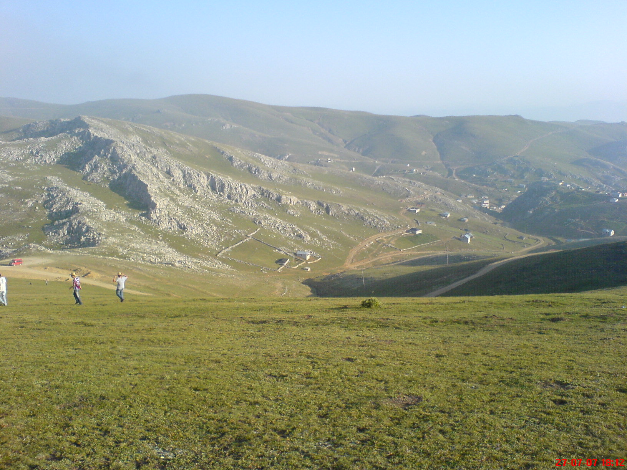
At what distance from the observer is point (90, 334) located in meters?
21.1

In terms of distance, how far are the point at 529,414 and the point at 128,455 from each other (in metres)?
12.4

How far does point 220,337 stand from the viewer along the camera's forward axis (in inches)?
847

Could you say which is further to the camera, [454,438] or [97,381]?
[97,381]

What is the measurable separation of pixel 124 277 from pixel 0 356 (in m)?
17.2

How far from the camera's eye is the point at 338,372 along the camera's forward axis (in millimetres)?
15789

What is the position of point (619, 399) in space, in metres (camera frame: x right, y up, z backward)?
(10.80, -5.81, -13.00)

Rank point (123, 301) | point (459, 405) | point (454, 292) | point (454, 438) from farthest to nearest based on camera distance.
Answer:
1. point (454, 292)
2. point (123, 301)
3. point (459, 405)
4. point (454, 438)

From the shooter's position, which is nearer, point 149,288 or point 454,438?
point 454,438

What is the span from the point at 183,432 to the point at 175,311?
65.9 ft

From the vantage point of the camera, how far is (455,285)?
190ft

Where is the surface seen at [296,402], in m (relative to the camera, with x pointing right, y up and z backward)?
(-0.61, -5.93, -13.04)

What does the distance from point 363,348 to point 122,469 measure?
12.5m

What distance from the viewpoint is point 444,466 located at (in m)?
9.73

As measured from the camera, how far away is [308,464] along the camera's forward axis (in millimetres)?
9727

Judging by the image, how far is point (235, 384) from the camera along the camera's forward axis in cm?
1427

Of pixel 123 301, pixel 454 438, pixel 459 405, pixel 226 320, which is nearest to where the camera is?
pixel 454 438

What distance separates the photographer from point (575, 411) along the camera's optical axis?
12297 mm

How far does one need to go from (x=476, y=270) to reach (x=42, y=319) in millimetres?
60496

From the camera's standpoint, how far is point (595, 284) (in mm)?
42562

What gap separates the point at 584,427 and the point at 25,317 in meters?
30.7

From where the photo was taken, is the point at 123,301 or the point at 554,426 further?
the point at 123,301

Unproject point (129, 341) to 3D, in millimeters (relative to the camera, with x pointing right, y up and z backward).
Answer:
(-9924, -5743, -19812)
